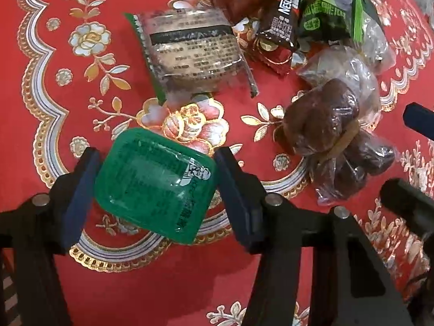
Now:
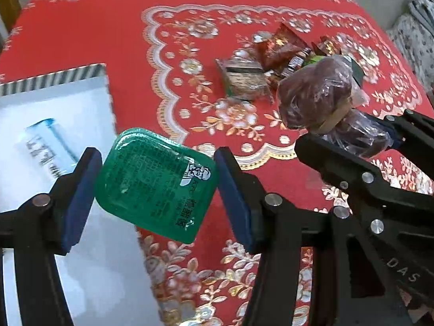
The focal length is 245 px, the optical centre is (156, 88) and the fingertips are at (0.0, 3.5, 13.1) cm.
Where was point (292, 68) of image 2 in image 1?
[286, 15]
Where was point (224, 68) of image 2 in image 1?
[148, 37]
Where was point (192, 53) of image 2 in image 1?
[92, 11]
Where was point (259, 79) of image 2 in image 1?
[225, 50]
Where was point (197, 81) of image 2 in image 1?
[100, 70]
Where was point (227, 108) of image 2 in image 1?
[163, 120]
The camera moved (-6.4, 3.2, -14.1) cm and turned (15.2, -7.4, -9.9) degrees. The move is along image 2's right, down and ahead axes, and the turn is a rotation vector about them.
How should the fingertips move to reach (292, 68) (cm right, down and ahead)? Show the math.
In image 1: (286, 15)
Lens distortion: too large to triangulate
Estimated depth ≈ 27.7 cm
Right of the camera ≈ 17.4 cm
Down from the camera ≈ -2.7 cm
Offset = (right, down, depth) − fingertips = (17.4, -2.7, 27.7) − (0.0, 3.5, 13.1) = (17.4, -6.2, 14.6) cm
Between the fingers? no
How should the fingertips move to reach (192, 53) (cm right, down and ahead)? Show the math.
In image 1: (92, 11)
Lens distortion: small
With the camera's turn undone = (92, 11) rotated by (-15.2, 7.4, 9.9) degrees = (135, 73)
Parallax in x = 135 − 192 = -57 px
Pixels from centre = 135 − 156 = -21 px
Depth = (focal length × move right − pixels from centre × move ahead) / parallax = (245 × (-6.4) − (-21) × (-14.1)) / (-57) = (-1568 − 296.1) / (-57) = -1864.1 / (-57) = 32.7 cm
Right of the camera = (x − centre x) × depth / focal length = (192 − 156) × 32.7 / 245 = 4.8 cm
Down from the camera = (y − centre y) × depth / focal length = (53 − 88) × 32.7 / 245 = -4.7 cm
Offset = (right, down, depth) − fingertips = (4.8, -4.7, 32.7) − (0.0, 3.5, 13.1) = (4.8, -8.2, 19.6) cm
Between the fingers? no
